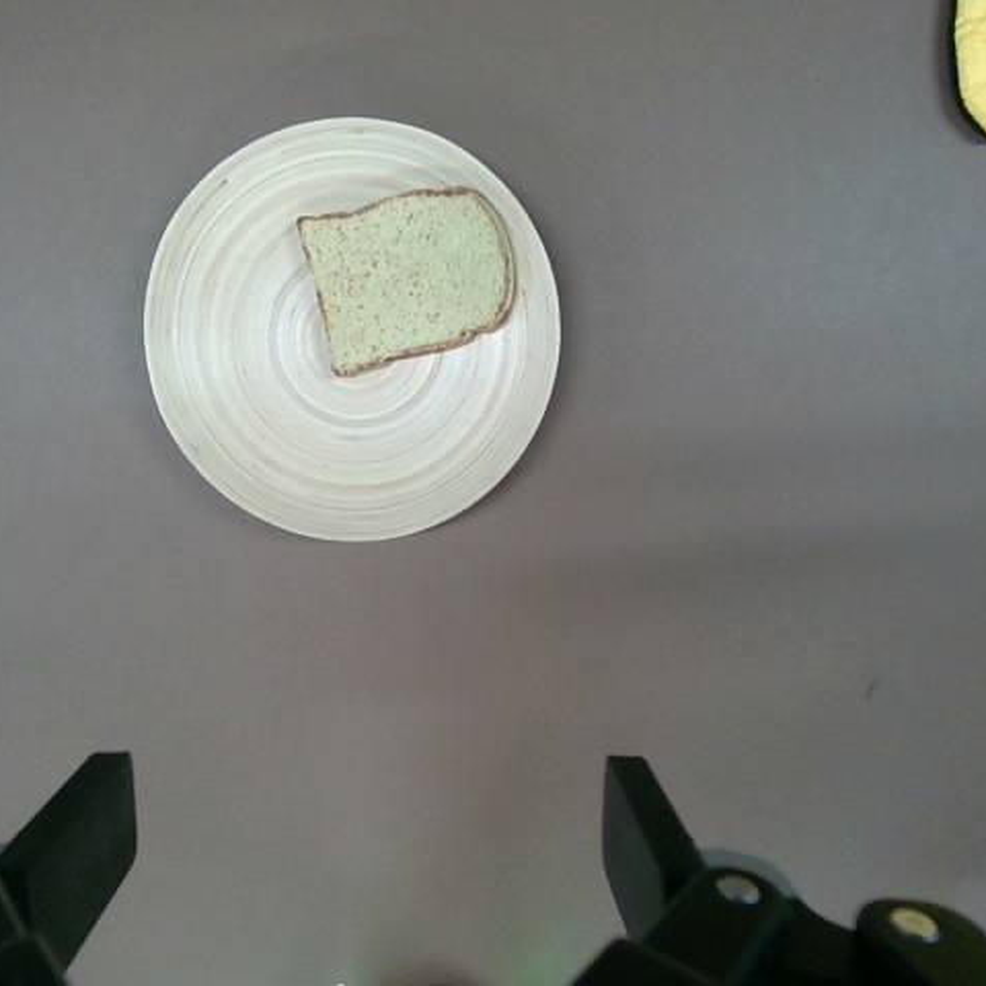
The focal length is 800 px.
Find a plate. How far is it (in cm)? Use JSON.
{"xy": [378, 452], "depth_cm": 61.1}
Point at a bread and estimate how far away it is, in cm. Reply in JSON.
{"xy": [409, 268], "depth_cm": 56.9}
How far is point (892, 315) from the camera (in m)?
0.595
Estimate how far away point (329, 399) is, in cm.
61.4
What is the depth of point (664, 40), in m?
0.574
